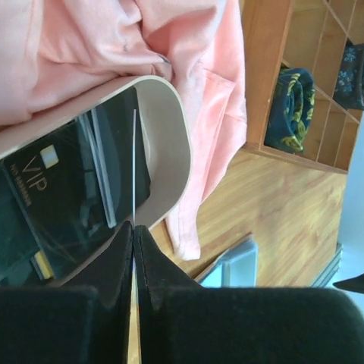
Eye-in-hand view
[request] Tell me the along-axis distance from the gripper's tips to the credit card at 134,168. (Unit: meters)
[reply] 0.086 m
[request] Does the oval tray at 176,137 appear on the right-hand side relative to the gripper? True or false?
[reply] true
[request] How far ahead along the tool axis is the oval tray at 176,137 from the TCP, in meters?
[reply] 0.105 m
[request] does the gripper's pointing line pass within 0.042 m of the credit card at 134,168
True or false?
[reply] false
